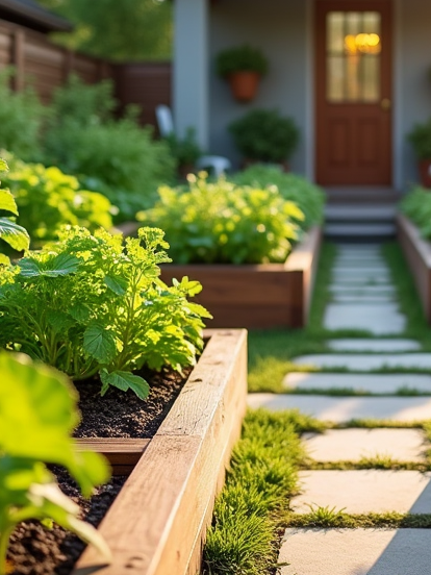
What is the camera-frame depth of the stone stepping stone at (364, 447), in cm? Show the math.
Edges: (302, 444), (426, 444)
Real size parallel to the image plane ≈ 38.4 cm
Size in pixels = 426 - 302 = 124 px
Focal length ≈ 880 px
Depth = focal length × real size / size in pixels = 880 × 38.4 / 124 = 272.5 cm
